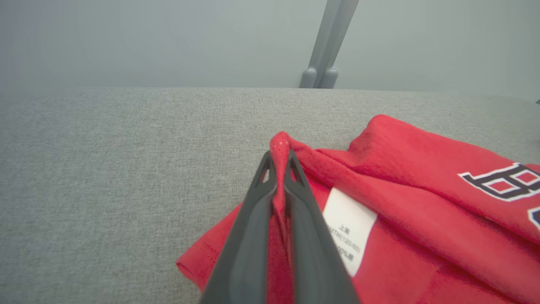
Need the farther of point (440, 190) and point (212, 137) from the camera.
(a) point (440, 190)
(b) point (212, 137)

b

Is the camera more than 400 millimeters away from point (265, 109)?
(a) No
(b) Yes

a

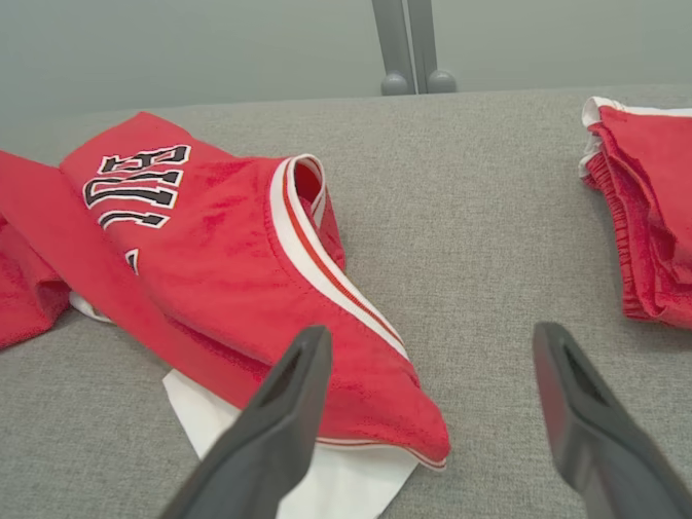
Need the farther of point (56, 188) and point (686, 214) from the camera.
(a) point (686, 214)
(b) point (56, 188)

b

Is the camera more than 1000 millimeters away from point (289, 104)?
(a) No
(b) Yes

a

